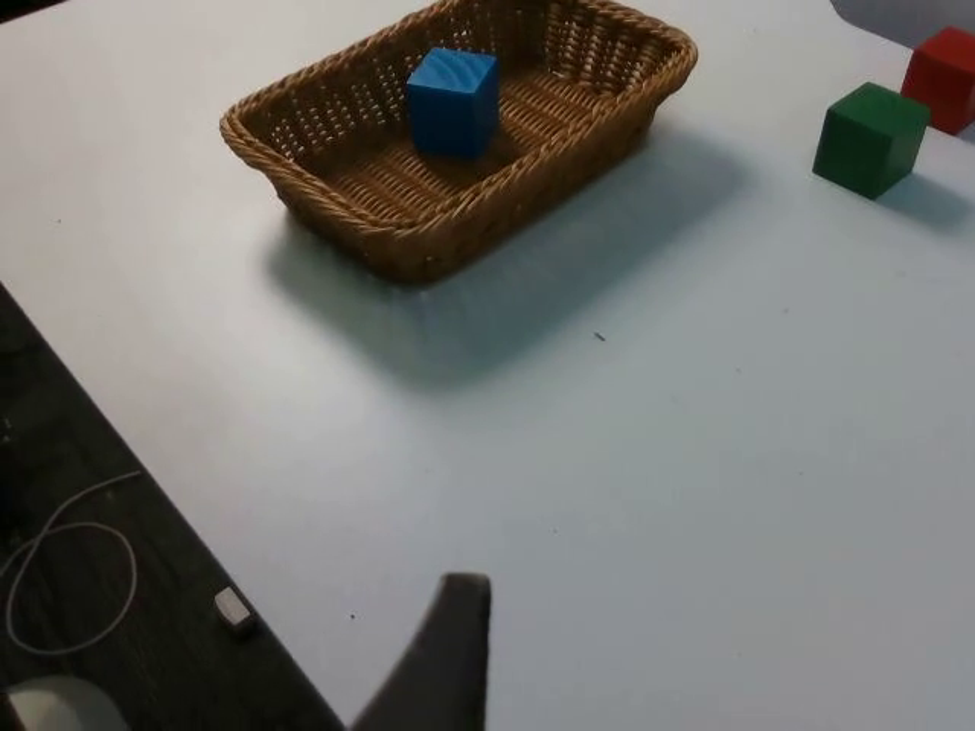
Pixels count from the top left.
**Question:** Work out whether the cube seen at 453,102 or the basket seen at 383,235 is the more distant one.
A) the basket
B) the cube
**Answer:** B

